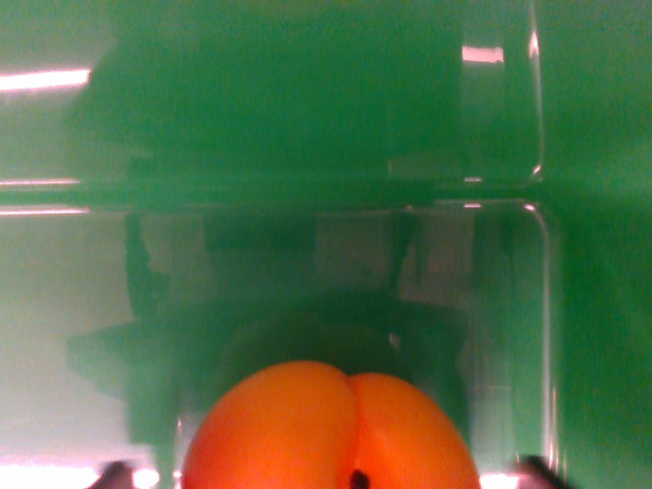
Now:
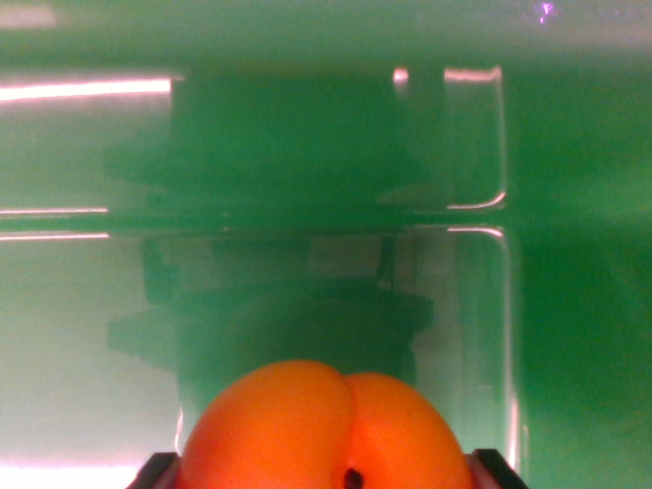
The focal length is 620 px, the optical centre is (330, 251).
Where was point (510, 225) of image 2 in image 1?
[550, 201]
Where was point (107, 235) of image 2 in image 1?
[79, 212]
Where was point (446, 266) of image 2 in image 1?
[475, 249]
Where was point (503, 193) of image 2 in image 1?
[541, 163]
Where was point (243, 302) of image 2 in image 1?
[239, 290]
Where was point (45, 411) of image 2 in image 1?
[8, 416]
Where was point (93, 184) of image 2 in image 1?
[62, 152]
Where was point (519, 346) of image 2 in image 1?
[559, 343]
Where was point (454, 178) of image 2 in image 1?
[485, 146]
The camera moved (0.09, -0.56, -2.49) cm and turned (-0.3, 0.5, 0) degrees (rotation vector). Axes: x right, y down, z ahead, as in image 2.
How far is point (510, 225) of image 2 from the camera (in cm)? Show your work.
Same point in image 1: (550, 201)
Lens distortion: small
With the camera's turn undone = (550, 201) rotated by (0.3, -0.5, 0) degrees = (544, 198)
Parallax in x = 544 − 510 = 34 px
Pixels from centre = 544 − 330 = 214 px
Depth = (focal length × move right − pixels from centre × move ahead) / parallax = (620 × 0.09 − 214 × (-2.49)) / 34 = (55.8 − (-532.86)) / 34 = 588.66 / 34 = 17.3 cm
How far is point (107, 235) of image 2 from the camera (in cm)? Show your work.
Same point in image 1: (79, 212)
Lens distortion: small
With the camera's turn undone = (79, 212) rotated by (0.3, -0.5, 0) degrees = (73, 209)
Parallax in x = 73 − 107 = -34 px
Pixels from centre = 73 − 330 = -257 px
Depth = (focal length × move right − pixels from centre × move ahead) / parallax = (620 × 0.09 − (-257) × (-2.49)) / (-34) = (55.8 − 639.93) / (-34) = -584.13 / (-34) = 17.2 cm
